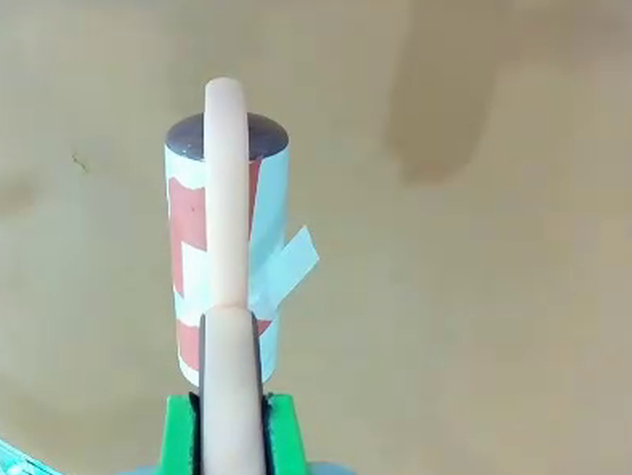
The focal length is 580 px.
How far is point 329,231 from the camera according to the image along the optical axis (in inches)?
15.09

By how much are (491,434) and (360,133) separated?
220mm

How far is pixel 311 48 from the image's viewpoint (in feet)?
1.15

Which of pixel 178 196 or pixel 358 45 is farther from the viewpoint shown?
pixel 358 45

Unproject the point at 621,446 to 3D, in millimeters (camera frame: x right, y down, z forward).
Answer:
(213, 134, 341)

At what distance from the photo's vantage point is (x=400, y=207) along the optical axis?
14.20 inches

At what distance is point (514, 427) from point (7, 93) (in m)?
0.49

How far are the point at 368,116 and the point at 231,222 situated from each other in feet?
0.71

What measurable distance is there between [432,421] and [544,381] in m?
0.09

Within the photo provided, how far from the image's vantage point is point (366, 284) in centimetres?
38.4

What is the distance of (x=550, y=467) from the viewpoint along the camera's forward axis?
36.5cm

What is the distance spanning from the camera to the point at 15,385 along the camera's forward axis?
1.896 ft

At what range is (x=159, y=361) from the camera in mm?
475

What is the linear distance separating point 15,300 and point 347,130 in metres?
0.39

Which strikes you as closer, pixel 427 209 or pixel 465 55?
pixel 465 55

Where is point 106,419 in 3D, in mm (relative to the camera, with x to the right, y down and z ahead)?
(-205, 178, 527)

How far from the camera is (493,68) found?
0.32m

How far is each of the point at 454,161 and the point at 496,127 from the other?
33 mm

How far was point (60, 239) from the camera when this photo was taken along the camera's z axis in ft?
1.58

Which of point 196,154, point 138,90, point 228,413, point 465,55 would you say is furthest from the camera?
point 138,90

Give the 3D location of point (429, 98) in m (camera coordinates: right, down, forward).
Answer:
(0.068, -0.082, 0.335)

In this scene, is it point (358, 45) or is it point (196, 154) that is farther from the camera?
point (358, 45)

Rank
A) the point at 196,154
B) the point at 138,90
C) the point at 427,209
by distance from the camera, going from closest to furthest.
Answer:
the point at 196,154
the point at 427,209
the point at 138,90
